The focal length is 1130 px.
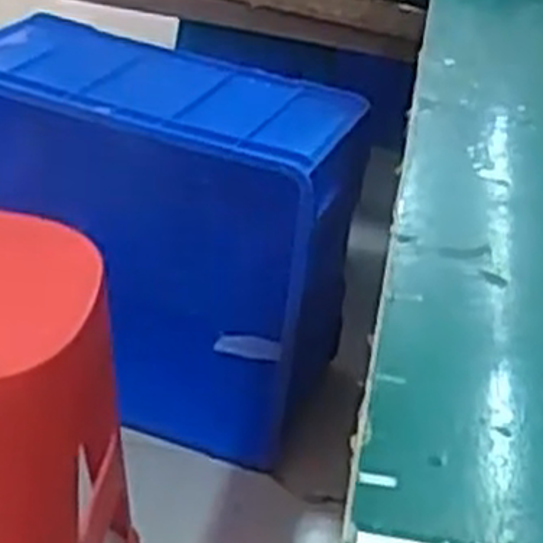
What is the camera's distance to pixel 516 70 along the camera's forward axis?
1.030 meters

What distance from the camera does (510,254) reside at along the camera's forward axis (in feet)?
2.478

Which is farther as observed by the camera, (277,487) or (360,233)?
(360,233)

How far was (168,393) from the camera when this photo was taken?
6.772 feet

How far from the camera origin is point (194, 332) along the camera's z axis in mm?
2040

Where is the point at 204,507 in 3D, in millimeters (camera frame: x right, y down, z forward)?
(-92, 329, 1630)

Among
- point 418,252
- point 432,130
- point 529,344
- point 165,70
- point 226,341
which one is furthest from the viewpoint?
point 226,341

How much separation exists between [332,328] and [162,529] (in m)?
0.442

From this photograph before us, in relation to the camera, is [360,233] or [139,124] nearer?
[139,124]

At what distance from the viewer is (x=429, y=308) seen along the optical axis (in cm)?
69.7

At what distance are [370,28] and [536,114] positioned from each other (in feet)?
2.951

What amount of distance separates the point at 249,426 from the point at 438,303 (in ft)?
4.303

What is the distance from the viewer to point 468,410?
1.961 ft

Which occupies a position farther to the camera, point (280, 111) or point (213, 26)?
point (213, 26)

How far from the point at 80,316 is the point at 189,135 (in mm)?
486

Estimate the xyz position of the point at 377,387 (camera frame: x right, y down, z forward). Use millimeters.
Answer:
(59, 64, 628)

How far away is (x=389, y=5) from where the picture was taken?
1.787 meters

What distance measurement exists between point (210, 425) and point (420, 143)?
3.962 feet

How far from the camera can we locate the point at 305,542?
1.601 m

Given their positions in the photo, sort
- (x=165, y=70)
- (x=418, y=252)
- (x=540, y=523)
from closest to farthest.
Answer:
(x=540, y=523) → (x=418, y=252) → (x=165, y=70)

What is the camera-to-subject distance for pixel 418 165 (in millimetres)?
863

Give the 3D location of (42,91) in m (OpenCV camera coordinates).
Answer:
(-0.321, -0.254, 1.611)

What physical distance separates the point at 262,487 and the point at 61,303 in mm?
587
